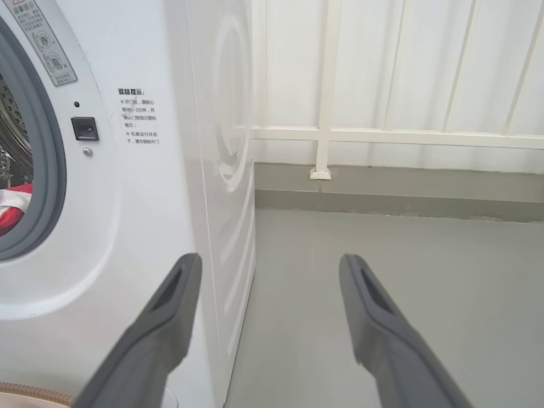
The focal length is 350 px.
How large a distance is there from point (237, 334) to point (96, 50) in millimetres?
509

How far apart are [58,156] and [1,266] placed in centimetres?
18.2

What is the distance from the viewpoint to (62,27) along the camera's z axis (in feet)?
0.911

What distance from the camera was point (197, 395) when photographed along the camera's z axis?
445mm

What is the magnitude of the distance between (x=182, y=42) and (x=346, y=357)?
22.59 inches

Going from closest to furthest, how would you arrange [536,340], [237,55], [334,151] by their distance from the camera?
1. [237,55]
2. [536,340]
3. [334,151]

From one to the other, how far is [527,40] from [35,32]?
1286 mm

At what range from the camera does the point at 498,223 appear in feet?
3.580

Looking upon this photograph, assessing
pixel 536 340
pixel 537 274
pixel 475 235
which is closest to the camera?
pixel 536 340

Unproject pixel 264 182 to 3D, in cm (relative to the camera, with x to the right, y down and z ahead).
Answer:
(-2.5, -7.5, 118.6)

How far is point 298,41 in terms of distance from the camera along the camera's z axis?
1.145 m

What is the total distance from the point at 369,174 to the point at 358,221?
0.784 ft

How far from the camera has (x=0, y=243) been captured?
379 millimetres

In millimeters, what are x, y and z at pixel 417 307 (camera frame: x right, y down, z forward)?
(317, 225, 751)

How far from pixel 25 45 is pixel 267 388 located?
1.830 feet

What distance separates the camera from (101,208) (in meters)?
0.347

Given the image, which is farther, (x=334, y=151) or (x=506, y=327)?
(x=334, y=151)

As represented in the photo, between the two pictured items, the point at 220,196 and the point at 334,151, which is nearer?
the point at 220,196

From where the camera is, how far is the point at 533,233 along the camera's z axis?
1.035m

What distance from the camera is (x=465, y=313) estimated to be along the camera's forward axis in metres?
0.734

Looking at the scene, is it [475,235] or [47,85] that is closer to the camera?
[47,85]

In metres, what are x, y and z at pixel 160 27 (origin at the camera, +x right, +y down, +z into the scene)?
(-0.081, -0.128, 0.259)

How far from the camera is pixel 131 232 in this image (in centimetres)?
33.6
